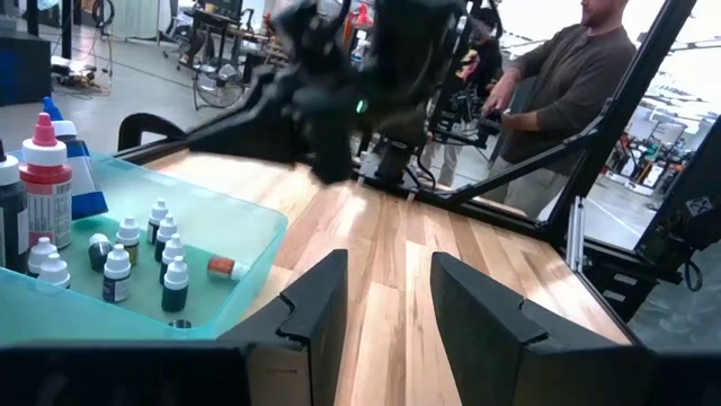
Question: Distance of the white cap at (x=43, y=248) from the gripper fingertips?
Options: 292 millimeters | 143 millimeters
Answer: 292 millimeters

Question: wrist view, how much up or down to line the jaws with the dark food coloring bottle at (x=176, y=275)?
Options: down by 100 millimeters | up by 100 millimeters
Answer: down by 100 millimeters

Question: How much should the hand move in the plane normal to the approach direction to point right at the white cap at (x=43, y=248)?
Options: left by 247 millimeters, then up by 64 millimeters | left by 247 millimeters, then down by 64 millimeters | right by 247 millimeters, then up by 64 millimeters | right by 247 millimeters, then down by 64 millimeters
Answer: left by 247 millimeters, then down by 64 millimeters

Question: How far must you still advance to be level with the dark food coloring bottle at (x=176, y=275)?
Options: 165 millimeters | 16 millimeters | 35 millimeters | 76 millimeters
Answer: 165 millimeters

